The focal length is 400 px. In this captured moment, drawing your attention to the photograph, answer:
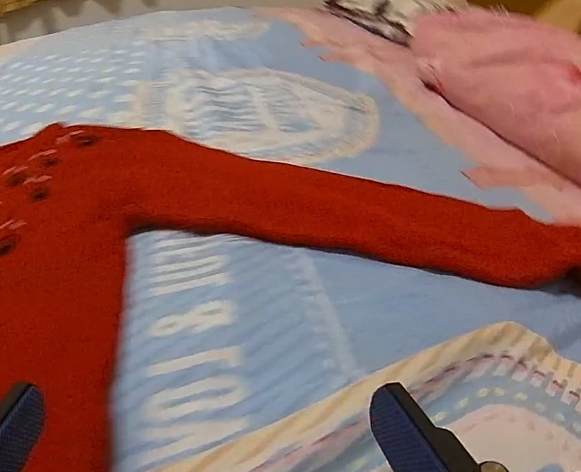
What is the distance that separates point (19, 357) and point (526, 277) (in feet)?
1.07

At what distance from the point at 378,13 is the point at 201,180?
36.51 inches

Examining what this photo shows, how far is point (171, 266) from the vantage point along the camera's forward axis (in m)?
0.25

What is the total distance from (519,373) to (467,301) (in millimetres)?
64

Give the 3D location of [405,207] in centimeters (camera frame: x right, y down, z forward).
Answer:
(9.4, -2.3, 31.0)

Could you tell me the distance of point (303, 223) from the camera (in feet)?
0.92

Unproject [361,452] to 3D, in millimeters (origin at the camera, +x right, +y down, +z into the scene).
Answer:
(33, 87, 144)

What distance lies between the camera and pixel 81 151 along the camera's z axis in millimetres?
389

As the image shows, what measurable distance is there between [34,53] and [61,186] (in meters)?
0.78

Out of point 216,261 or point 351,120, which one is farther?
point 351,120

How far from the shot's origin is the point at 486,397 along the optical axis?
160 millimetres

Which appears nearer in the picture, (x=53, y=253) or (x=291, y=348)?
(x=291, y=348)

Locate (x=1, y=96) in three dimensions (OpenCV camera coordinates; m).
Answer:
(-0.537, -0.292, 0.580)

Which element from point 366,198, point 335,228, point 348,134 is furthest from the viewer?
point 348,134

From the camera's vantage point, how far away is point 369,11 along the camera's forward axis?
3.317 feet

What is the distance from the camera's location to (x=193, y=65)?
642 mm

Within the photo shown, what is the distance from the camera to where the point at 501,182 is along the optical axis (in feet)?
1.26

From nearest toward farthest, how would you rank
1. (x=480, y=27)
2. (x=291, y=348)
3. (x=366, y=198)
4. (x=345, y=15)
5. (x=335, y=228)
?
(x=291, y=348)
(x=335, y=228)
(x=366, y=198)
(x=480, y=27)
(x=345, y=15)

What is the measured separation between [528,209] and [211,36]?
0.77 meters

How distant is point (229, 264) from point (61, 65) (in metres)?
0.76

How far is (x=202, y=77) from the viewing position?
59.3cm

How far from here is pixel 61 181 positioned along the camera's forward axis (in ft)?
1.11

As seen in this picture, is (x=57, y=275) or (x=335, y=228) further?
(x=335, y=228)
